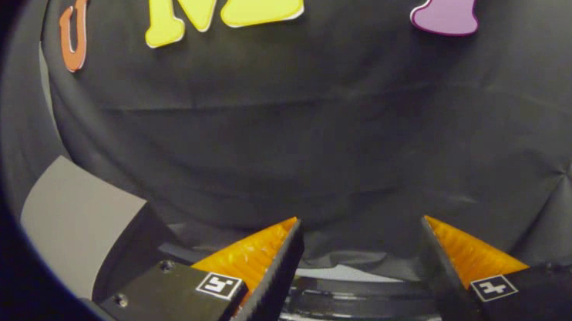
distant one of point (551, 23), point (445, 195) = point (445, 195)
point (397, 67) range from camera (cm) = 36
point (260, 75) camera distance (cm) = 44
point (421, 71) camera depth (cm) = 35
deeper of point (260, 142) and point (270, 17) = point (260, 142)
